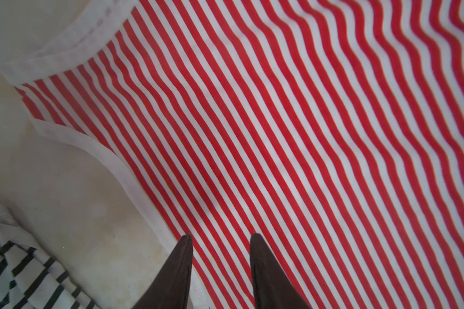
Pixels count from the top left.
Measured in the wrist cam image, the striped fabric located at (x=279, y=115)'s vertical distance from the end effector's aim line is 5cm up.
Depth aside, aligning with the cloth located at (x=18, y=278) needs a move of 16cm left and 6cm down.
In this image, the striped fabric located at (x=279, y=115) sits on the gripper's right.
